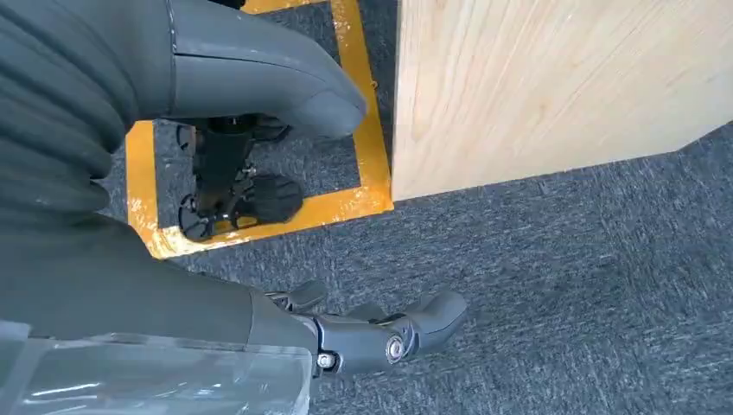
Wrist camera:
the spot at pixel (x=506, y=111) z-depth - 46 cm
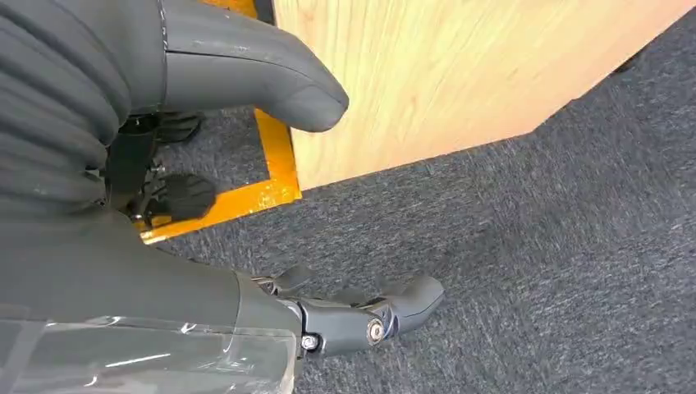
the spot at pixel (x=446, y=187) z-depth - 80 cm
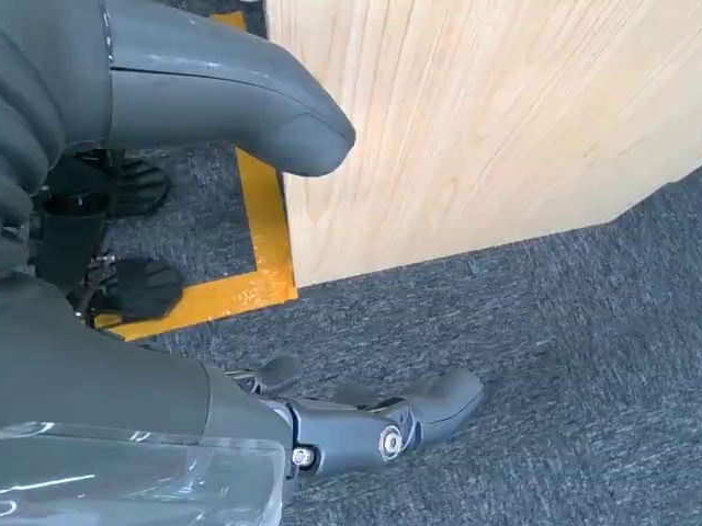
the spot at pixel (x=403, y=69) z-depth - 33 cm
